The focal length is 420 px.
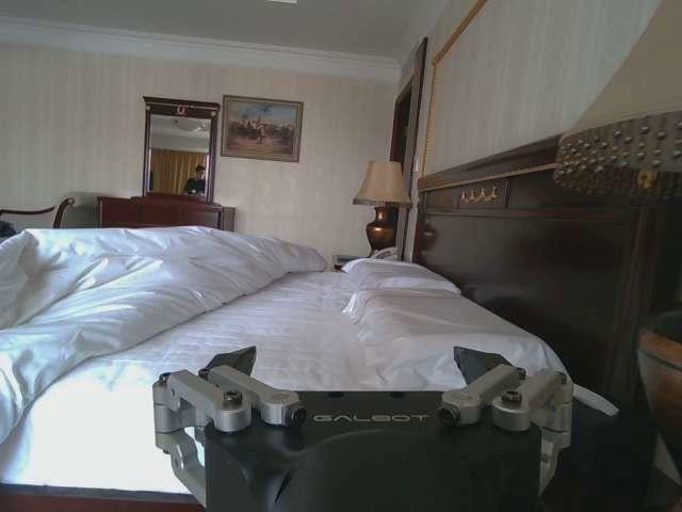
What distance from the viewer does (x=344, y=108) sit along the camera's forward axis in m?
4.264

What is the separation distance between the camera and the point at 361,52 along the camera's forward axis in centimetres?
414.9

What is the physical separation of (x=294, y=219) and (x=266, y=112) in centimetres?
111.5

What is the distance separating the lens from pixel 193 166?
13.941 feet

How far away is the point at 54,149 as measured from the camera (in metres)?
4.207

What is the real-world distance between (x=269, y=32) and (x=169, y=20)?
89.3cm

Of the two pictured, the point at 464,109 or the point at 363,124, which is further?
the point at 363,124

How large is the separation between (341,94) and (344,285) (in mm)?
2814

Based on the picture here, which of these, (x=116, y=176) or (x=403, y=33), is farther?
(x=116, y=176)

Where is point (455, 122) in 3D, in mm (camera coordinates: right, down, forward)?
(632, -724, 2200)

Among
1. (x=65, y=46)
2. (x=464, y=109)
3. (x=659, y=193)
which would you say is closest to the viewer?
(x=659, y=193)

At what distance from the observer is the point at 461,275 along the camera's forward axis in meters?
1.813

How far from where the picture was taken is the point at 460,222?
6.086 ft

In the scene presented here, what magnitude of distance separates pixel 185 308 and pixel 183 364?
34.5 centimetres

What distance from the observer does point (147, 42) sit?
411.9cm

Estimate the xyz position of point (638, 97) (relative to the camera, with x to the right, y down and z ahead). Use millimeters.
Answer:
(274, -146, 374)

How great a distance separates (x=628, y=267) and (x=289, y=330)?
2.873 feet

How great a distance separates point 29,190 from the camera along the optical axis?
4.245 meters

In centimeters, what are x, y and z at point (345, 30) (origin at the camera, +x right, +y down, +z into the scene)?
(8.6, -200.8, 364.5)

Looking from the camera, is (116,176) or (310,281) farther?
(116,176)

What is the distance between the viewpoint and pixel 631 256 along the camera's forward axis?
0.801 meters

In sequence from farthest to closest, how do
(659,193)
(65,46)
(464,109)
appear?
(65,46), (464,109), (659,193)

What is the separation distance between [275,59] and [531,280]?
12.482 ft
